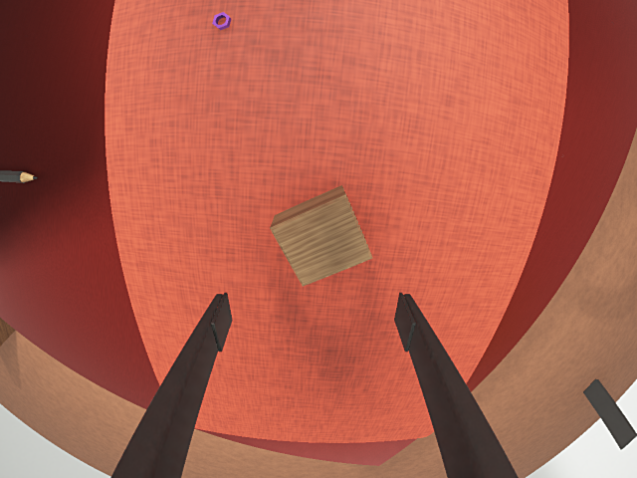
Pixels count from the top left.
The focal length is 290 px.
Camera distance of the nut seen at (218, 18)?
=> about 13.4 centimetres
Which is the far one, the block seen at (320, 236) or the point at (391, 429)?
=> the point at (391, 429)
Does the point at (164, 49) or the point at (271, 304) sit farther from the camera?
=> the point at (271, 304)
